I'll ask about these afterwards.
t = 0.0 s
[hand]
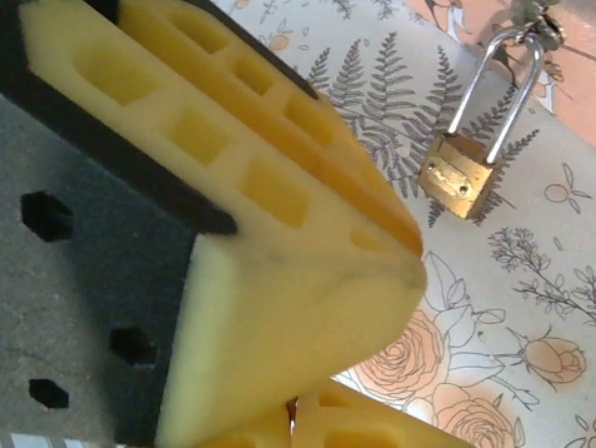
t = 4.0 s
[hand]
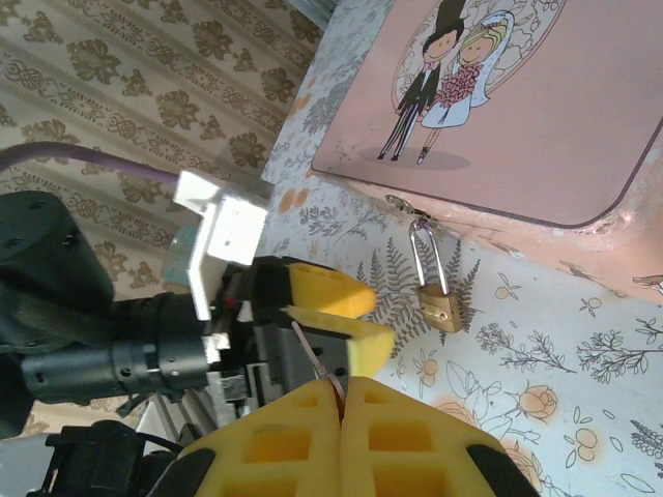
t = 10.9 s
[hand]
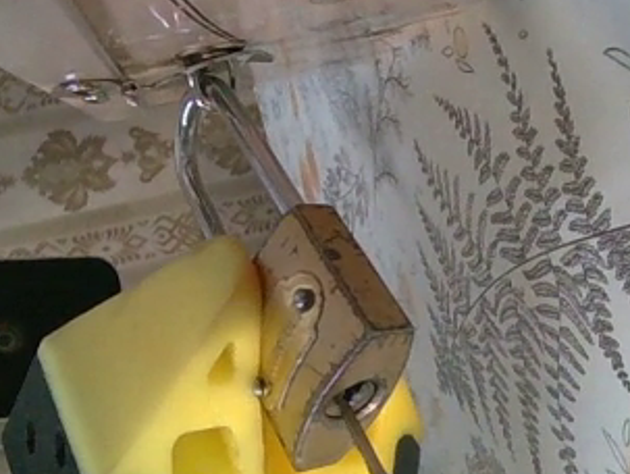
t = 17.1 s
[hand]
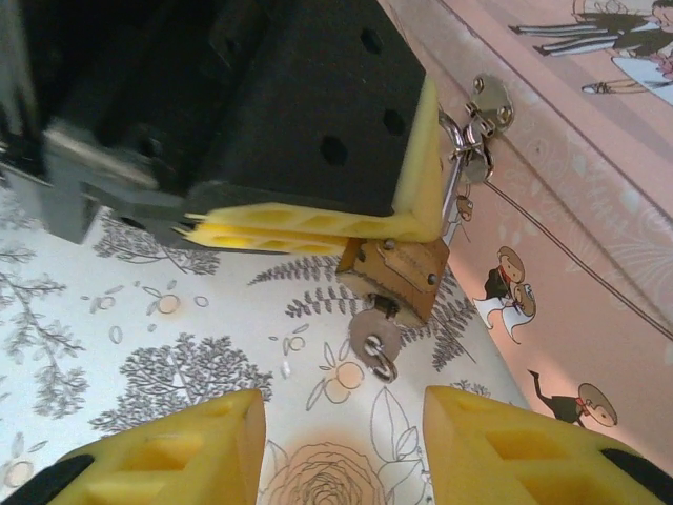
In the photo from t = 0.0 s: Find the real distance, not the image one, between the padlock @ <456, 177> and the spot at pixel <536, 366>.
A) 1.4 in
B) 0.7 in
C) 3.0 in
C

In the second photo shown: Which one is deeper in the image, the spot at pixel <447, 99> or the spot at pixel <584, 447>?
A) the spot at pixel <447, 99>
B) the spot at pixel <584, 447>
A

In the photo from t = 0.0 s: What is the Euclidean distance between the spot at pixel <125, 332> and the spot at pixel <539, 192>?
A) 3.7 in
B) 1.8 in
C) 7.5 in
C

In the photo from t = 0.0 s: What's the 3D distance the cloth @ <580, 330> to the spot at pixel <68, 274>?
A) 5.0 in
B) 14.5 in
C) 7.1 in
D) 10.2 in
C

